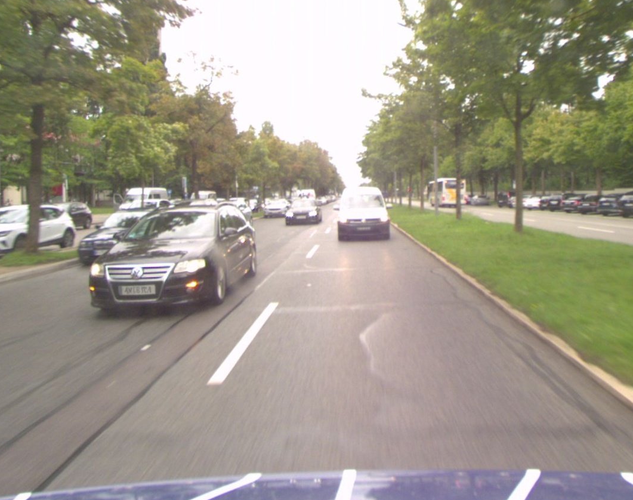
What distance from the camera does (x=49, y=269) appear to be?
538 inches

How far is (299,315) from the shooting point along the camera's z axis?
7.81 m

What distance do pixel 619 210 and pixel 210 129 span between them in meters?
24.6

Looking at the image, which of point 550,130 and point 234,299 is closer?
point 234,299

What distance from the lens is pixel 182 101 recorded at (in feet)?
82.4

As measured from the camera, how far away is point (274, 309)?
8.18 meters

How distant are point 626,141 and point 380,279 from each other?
32.9 metres

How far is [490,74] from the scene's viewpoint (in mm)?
13054

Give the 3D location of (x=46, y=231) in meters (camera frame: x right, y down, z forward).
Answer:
(-8.16, -0.64, 17.16)

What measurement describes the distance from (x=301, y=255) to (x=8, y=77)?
8750mm

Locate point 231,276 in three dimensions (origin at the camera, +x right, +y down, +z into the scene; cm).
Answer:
(-130, 39, 878)

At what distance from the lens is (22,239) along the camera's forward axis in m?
16.3

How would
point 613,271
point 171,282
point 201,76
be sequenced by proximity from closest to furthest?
point 171,282
point 613,271
point 201,76

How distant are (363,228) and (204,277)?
10413 millimetres

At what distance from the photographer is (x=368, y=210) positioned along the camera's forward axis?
19.4 metres

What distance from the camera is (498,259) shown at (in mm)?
10842

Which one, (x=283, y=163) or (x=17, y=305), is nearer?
(x=17, y=305)

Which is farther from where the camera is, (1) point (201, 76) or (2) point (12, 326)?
(1) point (201, 76)

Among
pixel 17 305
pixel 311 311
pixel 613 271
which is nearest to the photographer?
pixel 311 311

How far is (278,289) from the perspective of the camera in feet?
32.6

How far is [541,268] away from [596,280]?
5.07 ft

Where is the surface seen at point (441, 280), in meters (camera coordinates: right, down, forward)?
(2.31, 0.53, 9.87)

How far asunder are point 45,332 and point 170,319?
1593mm
